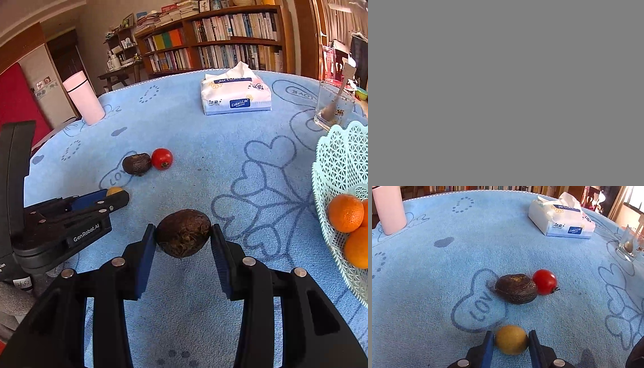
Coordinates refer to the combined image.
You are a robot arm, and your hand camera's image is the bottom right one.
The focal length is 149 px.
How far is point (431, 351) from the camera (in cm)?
11.2
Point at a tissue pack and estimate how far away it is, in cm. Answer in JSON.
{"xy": [561, 219], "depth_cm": 23.1}
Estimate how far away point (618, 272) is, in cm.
21.9
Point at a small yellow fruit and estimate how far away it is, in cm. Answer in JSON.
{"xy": [511, 340], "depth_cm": 11.1}
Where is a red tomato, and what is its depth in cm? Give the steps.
Location: (544, 282)
Endpoints: (540, 269), (550, 293)
Size in pixels = √((550 - 540)² + (293 - 269)²) = 26 px
Physical size ≈ 2.9 cm
Depth = focal length · physical size / size in pixels = 149 · 2.9 / 26 = 16.6 cm
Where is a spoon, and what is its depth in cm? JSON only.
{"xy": [630, 246], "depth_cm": 25.1}
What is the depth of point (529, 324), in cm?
14.3
